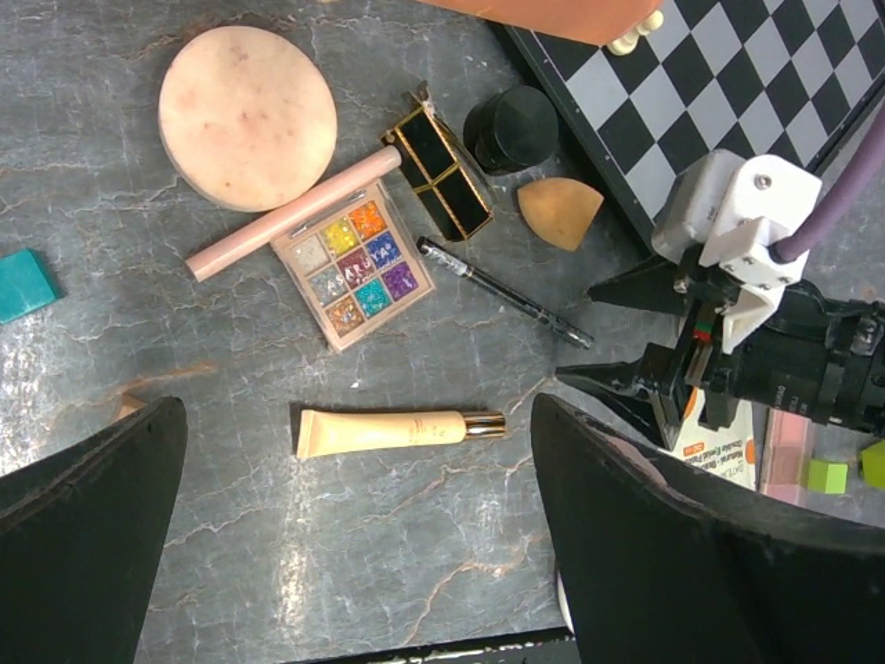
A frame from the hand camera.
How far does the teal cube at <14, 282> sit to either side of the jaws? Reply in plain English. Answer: Laterally, the teal cube at <14, 282> lies away from the gripper tips by 0.146 m to the left.
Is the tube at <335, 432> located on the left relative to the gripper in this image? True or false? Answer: True.
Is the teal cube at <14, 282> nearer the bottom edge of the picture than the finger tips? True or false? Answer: False.
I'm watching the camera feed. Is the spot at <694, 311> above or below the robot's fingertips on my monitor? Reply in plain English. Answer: The spot at <694, 311> appears above the robot's fingertips in the frame.
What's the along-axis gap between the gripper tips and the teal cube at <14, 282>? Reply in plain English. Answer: Along the gripper's pointing direction, the teal cube at <14, 282> lies ahead of the fingertips by 0.098 m.
